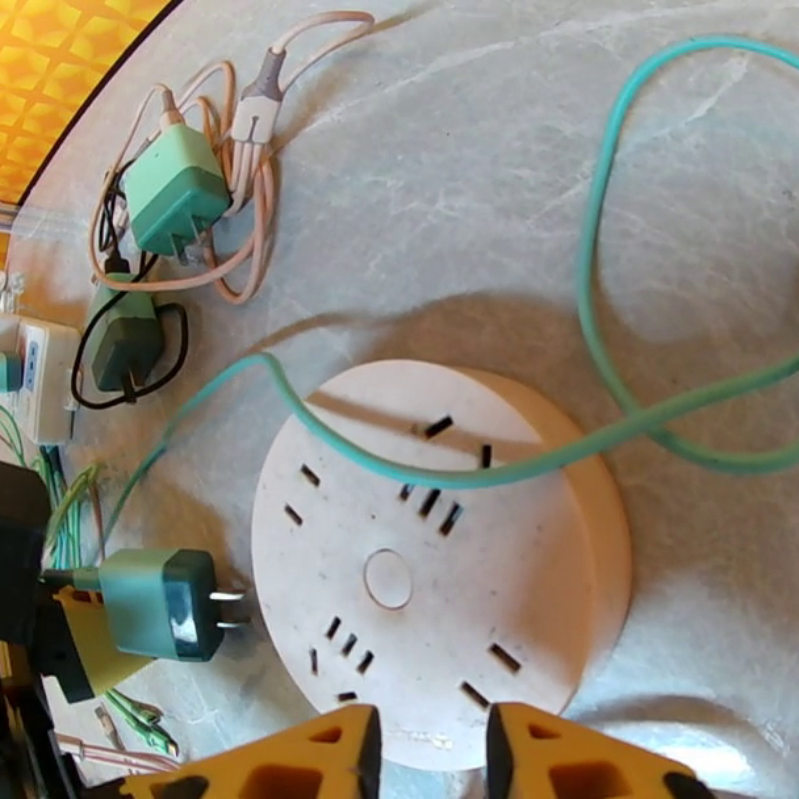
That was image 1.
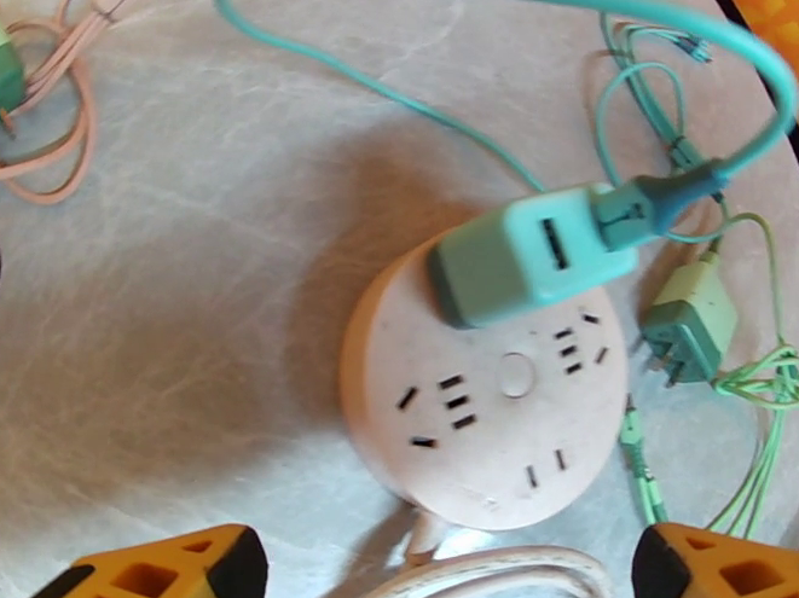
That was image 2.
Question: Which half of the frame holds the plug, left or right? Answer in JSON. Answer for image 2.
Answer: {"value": "right"}

